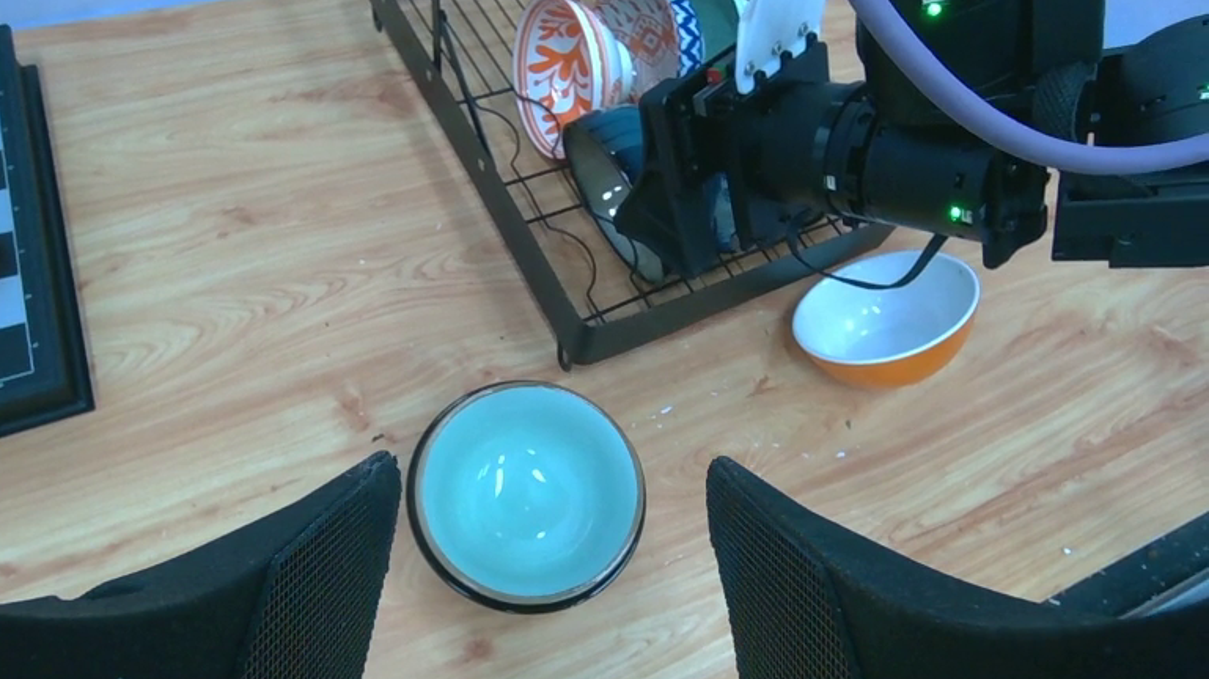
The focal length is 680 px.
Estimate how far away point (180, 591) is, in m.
0.072
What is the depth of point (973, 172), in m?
0.250
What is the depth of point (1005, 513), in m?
0.465
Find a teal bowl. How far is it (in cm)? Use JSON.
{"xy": [525, 475], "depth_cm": 40.0}
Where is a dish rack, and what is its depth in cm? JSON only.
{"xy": [563, 245], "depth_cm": 52.0}
